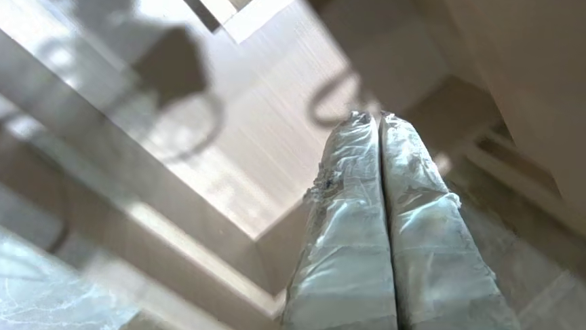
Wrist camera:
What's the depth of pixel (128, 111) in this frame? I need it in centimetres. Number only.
50.5
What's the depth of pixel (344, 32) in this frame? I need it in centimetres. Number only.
55.1
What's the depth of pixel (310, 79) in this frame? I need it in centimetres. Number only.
56.6
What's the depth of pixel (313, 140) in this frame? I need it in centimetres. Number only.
61.1
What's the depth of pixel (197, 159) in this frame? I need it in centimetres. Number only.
56.1
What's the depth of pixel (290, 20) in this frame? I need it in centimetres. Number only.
52.1
